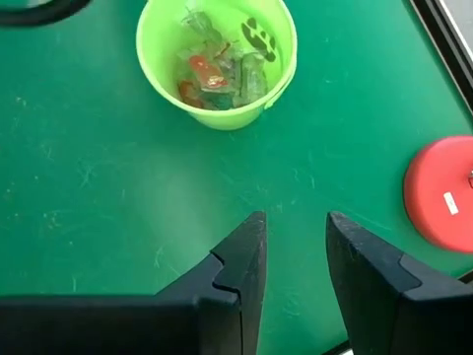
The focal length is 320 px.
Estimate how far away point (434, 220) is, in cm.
38.2
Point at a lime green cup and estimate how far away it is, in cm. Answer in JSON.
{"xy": [253, 24], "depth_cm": 36.1}
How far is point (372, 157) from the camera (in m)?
0.413
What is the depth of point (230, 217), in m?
0.388
